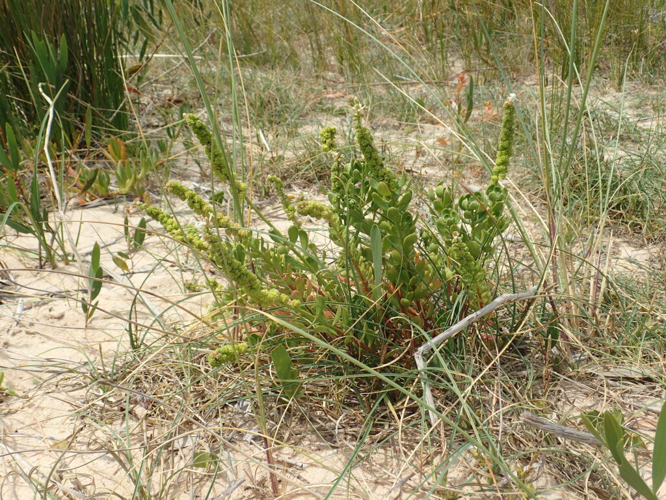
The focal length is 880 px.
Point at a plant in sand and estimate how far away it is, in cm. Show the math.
Position in the image: (360, 258)
Edges: (173, 237), (493, 250)
Apparent size = sqrt((493 - 173)**2 + (250 - 237)**2) = 320 px
True size ~ 26.7 cm
Depth = focal length * true size / apparent size = 880 * 26.7 / 320 = 73.4 cm
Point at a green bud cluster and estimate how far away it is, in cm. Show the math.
Position in the image: (244, 275)
Edges: (206, 236), (296, 306)
Apparent size = sqrt((296 - 206)**2 + (306 - 236)**2) = 114 px
True size ~ 8.6 cm
Depth = focal length * true size / apparent size = 880 * 8.6 / 114 = 66.4 cm
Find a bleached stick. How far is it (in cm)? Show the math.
Position in the image: (455, 331)
Edges: (421, 384), (534, 286)
Apparent size = sqrt((534 - 421)**2 + (384 - 286)**2) = 150 px
True size ~ 11.7 cm
Depth = focal length * true size / apparent size = 880 * 11.7 / 150 = 68.6 cm
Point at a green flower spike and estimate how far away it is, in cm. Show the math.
Position in the image: (505, 141)
Edges: (496, 183), (512, 94)
Apparent size = sqrt((512 - 496)**2 + (183 - 94)**2) = 90 px
True size ~ 7.5 cm
Depth = focal length * true size / apparent size = 880 * 7.5 / 90 = 73.3 cm
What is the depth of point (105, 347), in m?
0.848
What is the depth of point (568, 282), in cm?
78.7
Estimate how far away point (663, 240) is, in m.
0.977
